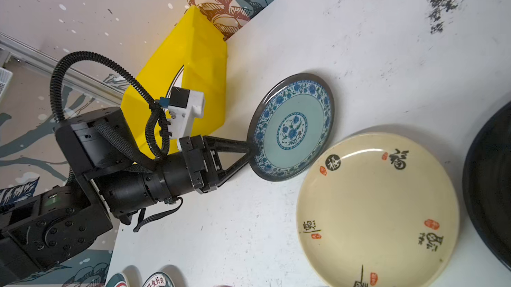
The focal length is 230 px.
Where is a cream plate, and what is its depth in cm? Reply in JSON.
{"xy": [374, 214], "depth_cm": 23.3}
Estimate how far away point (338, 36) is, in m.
0.33
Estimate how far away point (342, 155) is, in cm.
26.3
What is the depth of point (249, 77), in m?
0.45
